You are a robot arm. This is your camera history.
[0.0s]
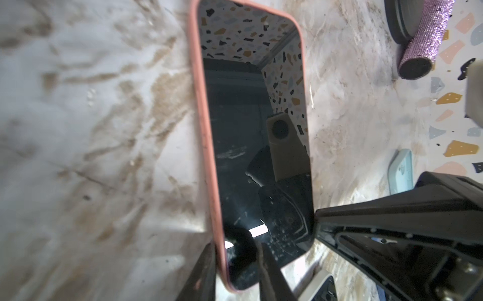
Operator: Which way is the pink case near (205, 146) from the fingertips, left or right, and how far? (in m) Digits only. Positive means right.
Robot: -0.016
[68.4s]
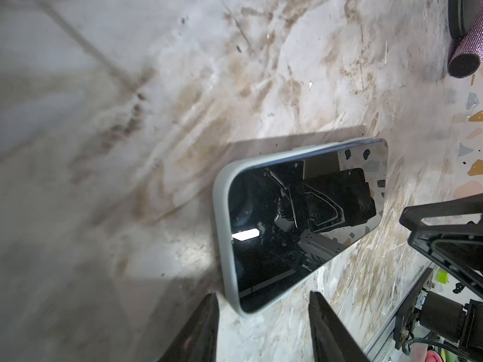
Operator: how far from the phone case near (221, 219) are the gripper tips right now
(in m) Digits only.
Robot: 0.044
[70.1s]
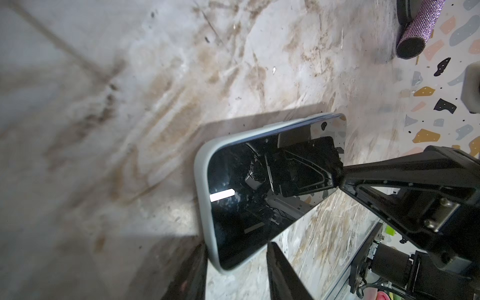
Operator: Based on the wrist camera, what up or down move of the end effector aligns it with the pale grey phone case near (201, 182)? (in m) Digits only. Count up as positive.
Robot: 0.041
